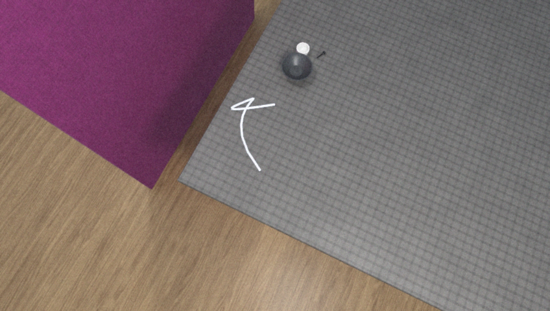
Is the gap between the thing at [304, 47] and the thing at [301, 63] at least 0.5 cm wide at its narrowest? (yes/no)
yes
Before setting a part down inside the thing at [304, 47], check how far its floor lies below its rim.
about 1.5 cm
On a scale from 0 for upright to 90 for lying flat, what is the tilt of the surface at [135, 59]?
about 0 degrees
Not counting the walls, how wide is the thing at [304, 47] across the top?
about 3.0 cm
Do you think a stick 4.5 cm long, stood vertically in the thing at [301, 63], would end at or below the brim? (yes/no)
no
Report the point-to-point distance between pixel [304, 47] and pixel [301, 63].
about 5.5 cm
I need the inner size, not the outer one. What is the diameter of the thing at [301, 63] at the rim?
about 7.7 cm
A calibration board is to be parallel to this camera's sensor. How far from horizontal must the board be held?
about 17 degrees
